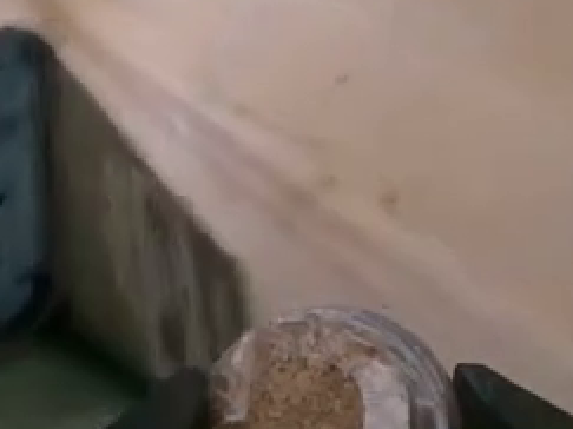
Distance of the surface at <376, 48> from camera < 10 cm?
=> No.
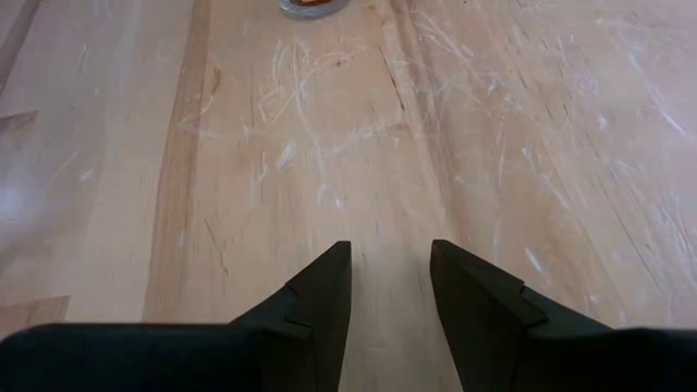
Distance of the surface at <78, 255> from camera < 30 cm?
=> Yes.
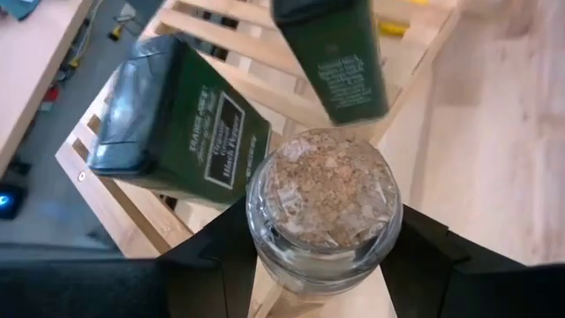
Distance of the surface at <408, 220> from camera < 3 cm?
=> No.
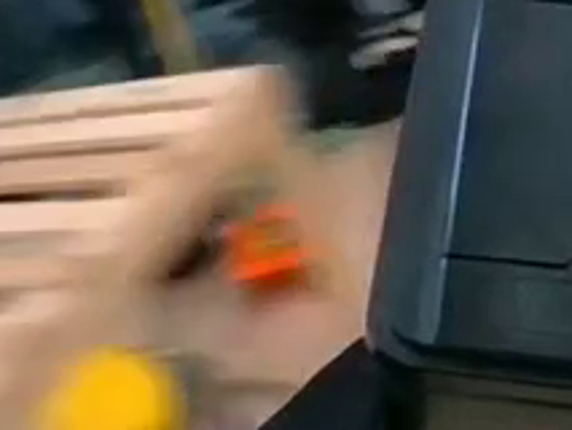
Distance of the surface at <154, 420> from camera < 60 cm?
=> Yes.
